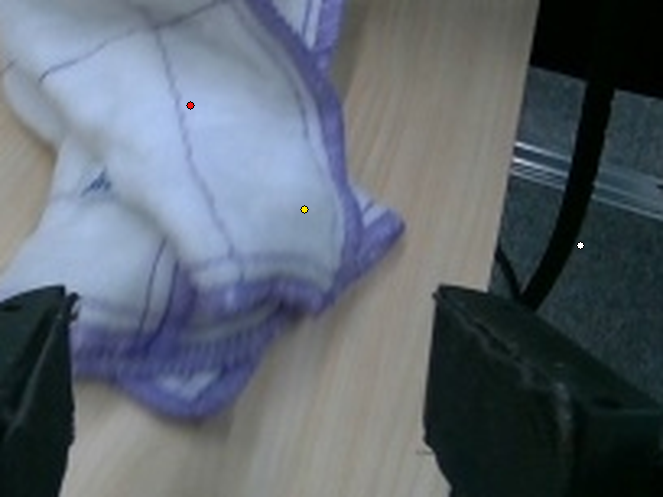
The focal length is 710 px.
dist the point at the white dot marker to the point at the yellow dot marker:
1.05 m
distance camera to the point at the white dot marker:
1.15 m
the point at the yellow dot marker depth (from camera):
0.17 m
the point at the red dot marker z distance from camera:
0.18 m
